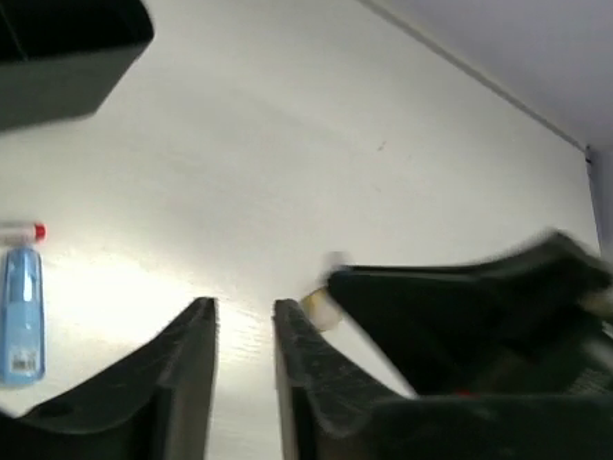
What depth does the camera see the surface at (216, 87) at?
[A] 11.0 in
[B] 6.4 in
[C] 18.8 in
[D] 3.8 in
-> [C]
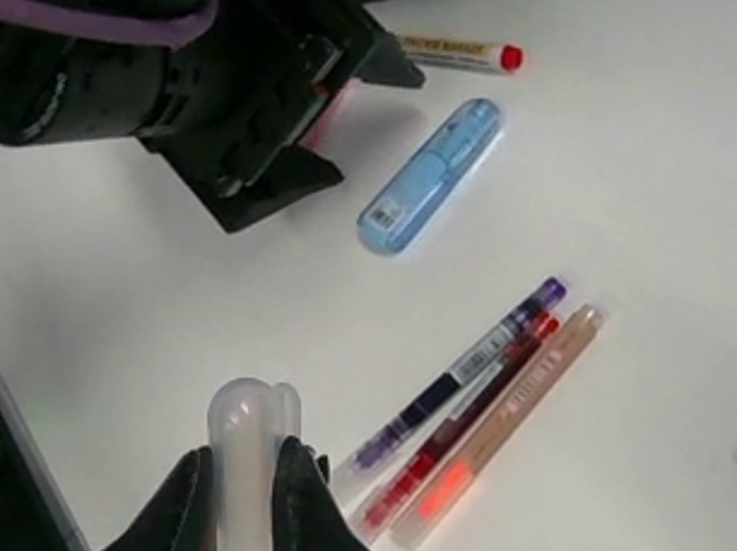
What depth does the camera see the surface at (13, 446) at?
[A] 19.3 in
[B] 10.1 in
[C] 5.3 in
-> [A]
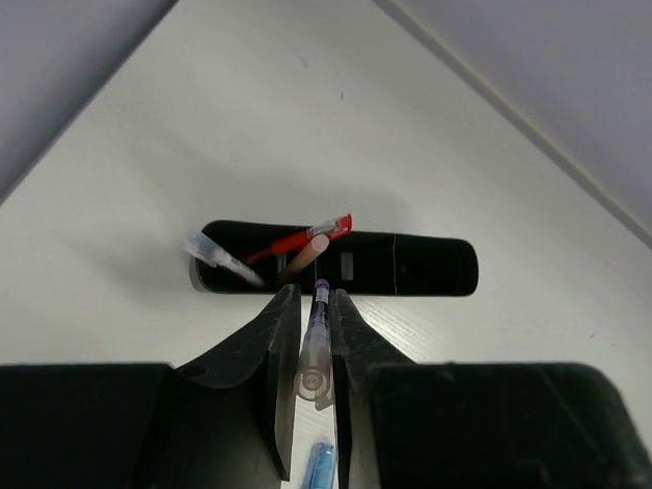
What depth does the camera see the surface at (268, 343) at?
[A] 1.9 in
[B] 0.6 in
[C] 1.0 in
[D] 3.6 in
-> [D]
